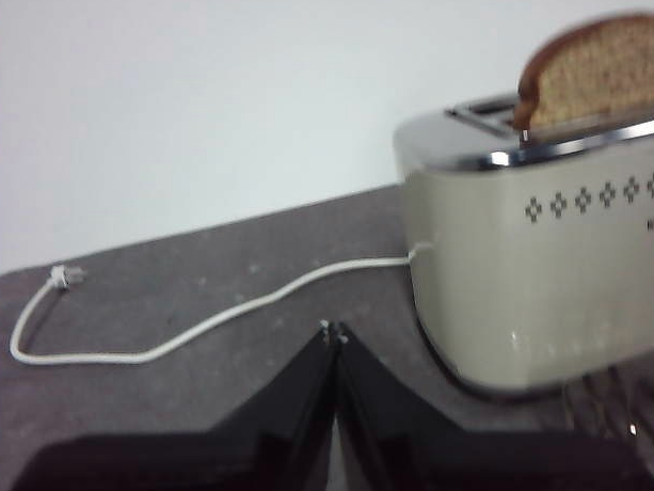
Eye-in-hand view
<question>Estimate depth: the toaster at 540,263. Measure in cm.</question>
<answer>26.7 centimetres</answer>
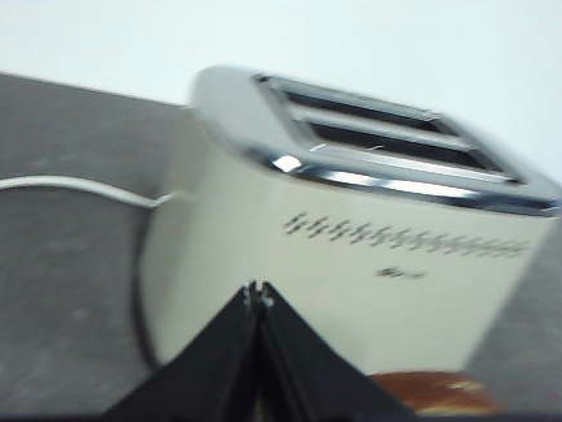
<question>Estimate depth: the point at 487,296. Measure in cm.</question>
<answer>39.4 centimetres</answer>
